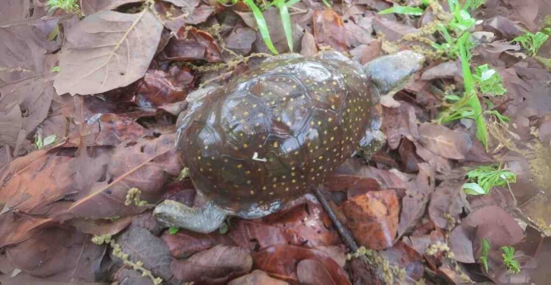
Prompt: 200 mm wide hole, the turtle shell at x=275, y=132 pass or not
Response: yes

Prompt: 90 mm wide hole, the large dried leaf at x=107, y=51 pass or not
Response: yes

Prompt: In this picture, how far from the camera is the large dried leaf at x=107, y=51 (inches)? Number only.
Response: 11.3

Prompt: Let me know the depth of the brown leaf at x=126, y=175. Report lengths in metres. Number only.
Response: 0.254

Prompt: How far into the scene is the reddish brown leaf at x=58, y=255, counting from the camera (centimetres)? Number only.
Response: 24.4

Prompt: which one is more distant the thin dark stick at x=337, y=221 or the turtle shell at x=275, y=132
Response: thin dark stick

